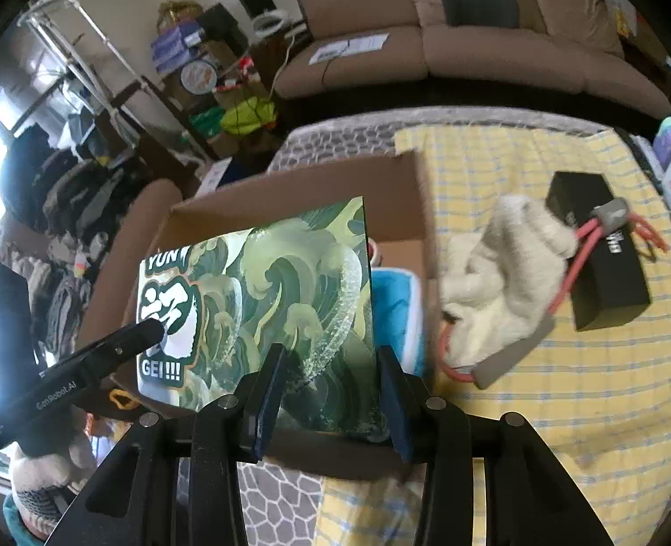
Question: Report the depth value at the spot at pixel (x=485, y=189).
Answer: 337 mm

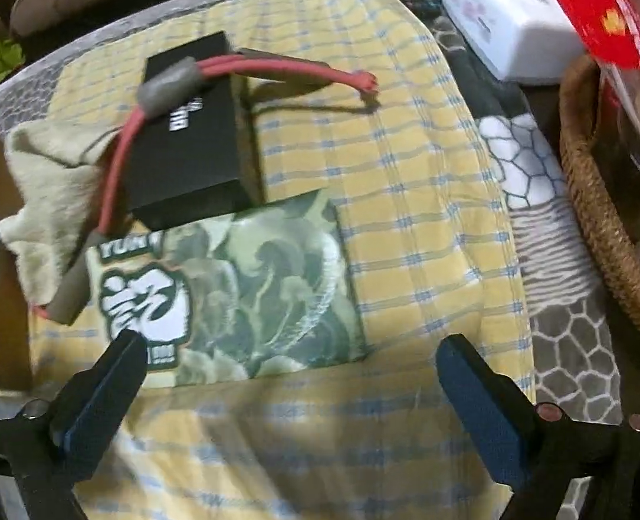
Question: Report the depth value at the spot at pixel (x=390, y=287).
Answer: 260 mm

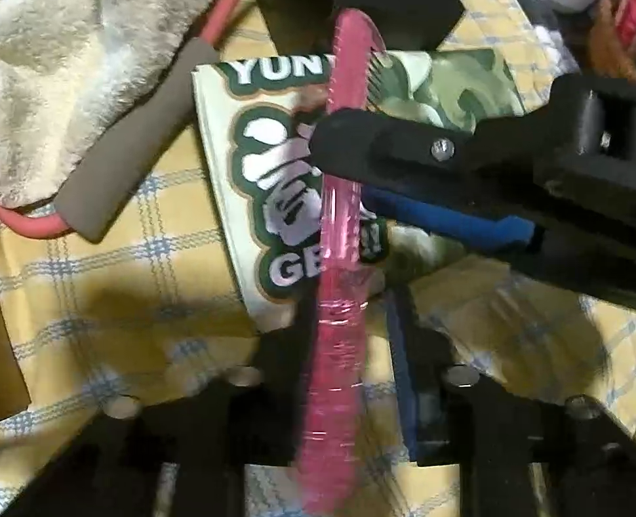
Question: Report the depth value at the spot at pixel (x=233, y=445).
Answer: 65 mm

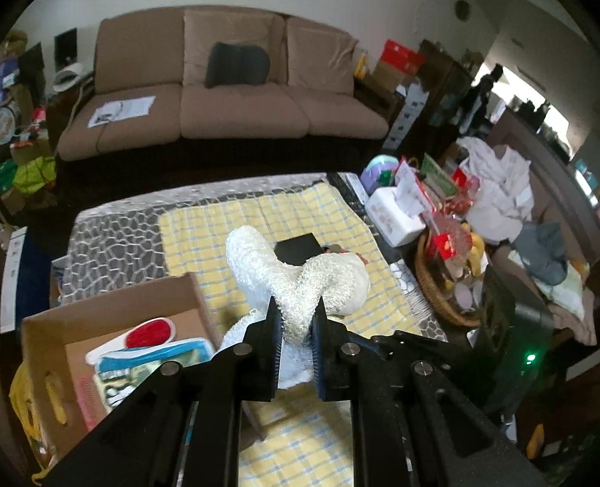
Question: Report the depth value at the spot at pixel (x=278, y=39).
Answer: 1078 mm

